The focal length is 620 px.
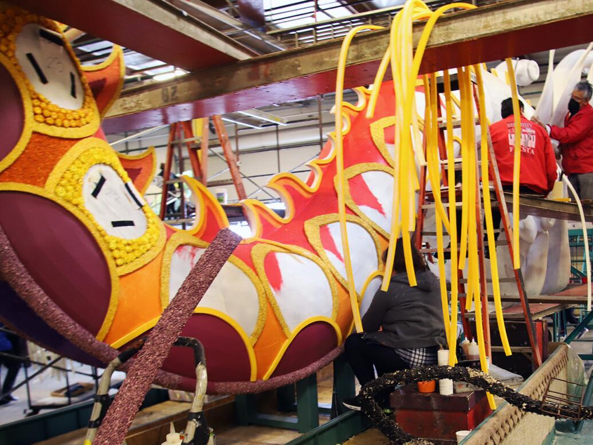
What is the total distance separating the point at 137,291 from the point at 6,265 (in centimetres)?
61

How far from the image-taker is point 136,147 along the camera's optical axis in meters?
17.1

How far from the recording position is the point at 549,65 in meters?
5.85

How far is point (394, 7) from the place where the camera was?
4.21 m

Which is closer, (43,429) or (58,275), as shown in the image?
(58,275)

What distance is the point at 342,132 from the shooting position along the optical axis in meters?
4.49

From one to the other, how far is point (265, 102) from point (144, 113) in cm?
73

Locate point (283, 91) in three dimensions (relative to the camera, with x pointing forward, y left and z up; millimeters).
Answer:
(3132, 67, 659)

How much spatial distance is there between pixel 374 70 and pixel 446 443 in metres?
2.02

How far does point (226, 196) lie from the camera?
9194 mm

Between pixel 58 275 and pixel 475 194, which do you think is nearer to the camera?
pixel 58 275

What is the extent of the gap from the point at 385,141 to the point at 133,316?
99.3 inches

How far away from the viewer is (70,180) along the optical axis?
251cm

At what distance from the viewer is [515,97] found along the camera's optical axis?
302 centimetres

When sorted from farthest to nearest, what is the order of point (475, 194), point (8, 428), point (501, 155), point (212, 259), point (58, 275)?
point (501, 155)
point (8, 428)
point (475, 194)
point (58, 275)
point (212, 259)

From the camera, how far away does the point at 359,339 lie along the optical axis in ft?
13.0

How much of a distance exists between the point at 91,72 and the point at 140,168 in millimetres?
600

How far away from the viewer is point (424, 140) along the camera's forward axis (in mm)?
4036

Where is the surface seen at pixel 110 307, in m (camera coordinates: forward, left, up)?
(2.64, 0.80, -0.36)

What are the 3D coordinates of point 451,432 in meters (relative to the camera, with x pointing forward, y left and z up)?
(3.38, -0.84, -1.13)

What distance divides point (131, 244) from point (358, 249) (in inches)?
70.8

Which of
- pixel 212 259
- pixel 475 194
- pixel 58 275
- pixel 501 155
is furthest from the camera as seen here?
pixel 501 155

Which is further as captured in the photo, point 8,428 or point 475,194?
point 8,428
